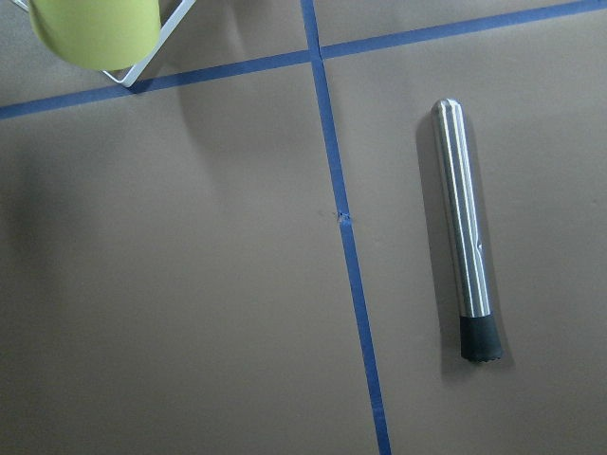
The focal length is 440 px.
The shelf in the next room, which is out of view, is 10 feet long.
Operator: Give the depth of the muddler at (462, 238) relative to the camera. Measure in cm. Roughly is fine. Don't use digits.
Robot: thirty-five centimetres
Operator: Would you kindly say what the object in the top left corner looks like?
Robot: A rounded yellow-green object
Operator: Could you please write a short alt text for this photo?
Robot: A shiny rod with a black end rests on a grey-brown surface crossed by blue lines.
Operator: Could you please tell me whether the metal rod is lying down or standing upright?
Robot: It is lying flat on the surface.
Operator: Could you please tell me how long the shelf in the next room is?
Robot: 10 feet
